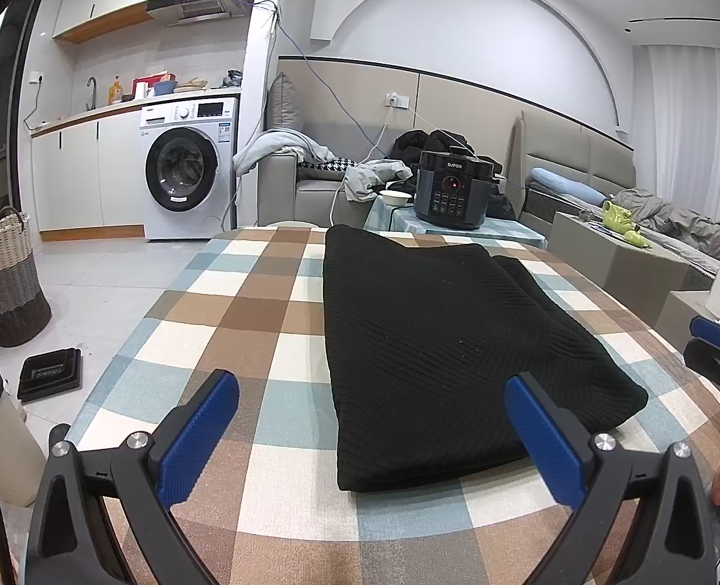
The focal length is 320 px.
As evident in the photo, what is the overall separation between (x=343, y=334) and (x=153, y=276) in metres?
1.60

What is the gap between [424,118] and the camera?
2440mm

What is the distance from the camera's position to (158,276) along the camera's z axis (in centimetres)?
146.2

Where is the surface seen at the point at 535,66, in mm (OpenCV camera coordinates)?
(1740, -2256, 2244)

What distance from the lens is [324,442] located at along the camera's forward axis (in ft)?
0.65

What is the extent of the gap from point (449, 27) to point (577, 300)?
290.7 centimetres

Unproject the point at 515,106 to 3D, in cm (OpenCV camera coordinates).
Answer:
(150.1, -179.8, 245.8)

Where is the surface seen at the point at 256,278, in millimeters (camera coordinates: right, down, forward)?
(-134, -18, 401)

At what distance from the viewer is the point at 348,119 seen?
228.4 cm

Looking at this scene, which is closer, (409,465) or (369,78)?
(409,465)

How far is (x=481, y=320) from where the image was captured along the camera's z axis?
0.30 metres

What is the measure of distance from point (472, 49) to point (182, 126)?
8.231 ft

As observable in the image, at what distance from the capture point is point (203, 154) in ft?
5.22

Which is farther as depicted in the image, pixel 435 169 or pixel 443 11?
pixel 443 11

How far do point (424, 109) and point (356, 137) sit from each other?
2.243 feet

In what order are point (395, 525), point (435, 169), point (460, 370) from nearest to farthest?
point (395, 525), point (460, 370), point (435, 169)

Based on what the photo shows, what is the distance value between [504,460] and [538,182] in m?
3.10

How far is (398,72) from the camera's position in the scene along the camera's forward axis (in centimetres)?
222.4

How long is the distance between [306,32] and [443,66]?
48.05 inches

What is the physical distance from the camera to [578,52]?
2.15m

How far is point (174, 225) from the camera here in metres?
1.82

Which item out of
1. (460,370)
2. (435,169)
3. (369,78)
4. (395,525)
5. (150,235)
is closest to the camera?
(395,525)

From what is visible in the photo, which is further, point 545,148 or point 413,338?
point 545,148
